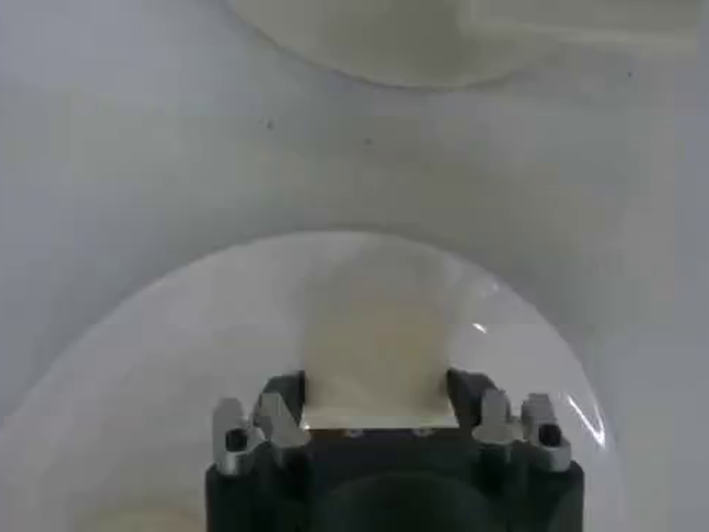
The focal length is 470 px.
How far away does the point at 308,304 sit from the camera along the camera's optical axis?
0.718ft

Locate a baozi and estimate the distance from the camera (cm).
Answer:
(376, 349), 21.7 cm

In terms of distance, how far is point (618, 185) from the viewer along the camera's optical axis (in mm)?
289

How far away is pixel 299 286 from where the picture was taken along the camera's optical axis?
0.708 ft

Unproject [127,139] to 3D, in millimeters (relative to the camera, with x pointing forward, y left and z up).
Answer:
(219, 106, 59)

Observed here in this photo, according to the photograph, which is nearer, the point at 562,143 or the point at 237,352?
the point at 237,352

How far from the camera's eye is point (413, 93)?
257 mm

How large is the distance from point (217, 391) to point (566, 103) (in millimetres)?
255

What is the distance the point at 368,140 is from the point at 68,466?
0.669 ft

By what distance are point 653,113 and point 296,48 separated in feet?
0.752

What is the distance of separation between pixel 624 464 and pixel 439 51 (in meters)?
0.263

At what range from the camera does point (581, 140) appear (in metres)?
0.284

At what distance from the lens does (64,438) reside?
0.192m

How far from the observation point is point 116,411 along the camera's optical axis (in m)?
0.200

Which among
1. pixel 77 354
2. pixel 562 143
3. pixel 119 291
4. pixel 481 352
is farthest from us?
pixel 562 143

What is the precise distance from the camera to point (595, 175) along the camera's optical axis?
285 millimetres

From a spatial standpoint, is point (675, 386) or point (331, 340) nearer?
point (331, 340)

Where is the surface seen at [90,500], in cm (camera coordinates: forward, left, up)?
(19.9, 11.4, -10.1)
